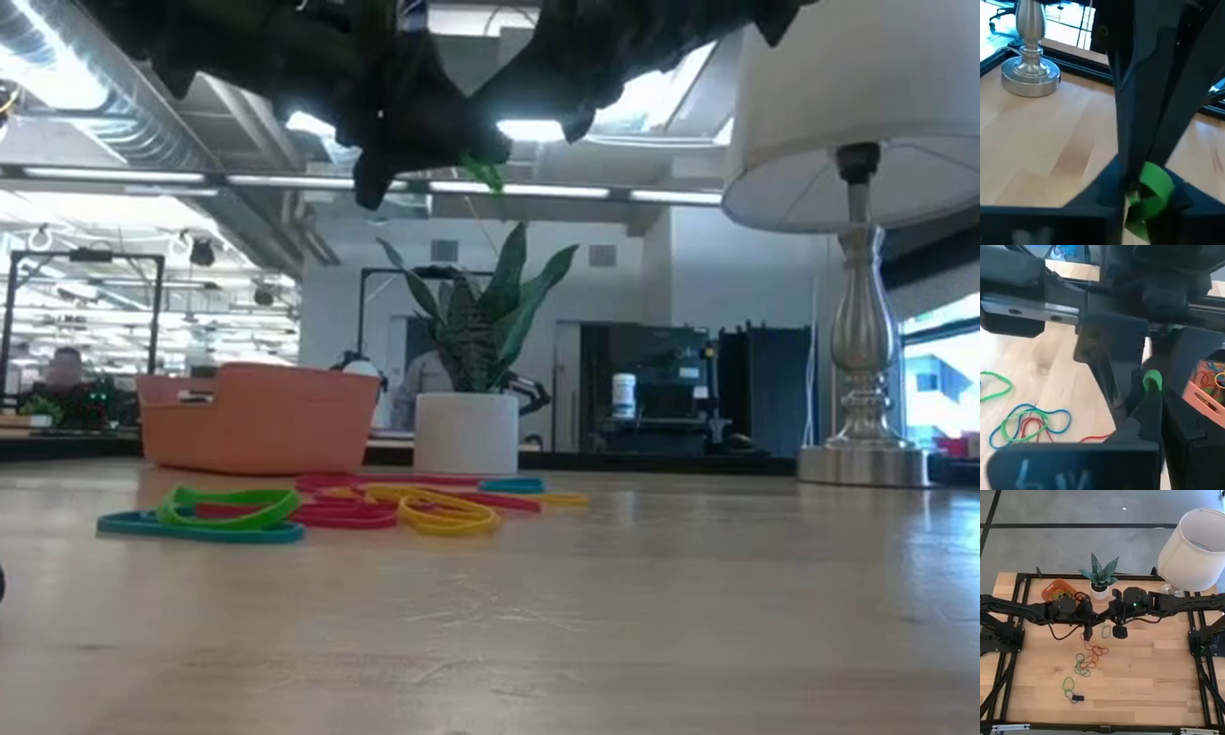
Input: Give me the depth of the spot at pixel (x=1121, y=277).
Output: about 11.8 centimetres
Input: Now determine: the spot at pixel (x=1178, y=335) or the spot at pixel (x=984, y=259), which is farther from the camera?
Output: the spot at pixel (x=1178, y=335)
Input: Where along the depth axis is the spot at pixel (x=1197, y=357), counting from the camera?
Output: about 11.6 centimetres
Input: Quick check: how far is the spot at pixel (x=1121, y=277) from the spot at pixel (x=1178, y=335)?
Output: about 4.4 centimetres
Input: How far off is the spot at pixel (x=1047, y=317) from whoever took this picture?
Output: about 12.9 centimetres
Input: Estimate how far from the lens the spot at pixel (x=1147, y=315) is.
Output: about 12.7 centimetres
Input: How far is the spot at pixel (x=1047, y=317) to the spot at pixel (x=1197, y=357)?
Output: about 8.7 centimetres
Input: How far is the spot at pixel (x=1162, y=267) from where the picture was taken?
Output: about 11.9 centimetres
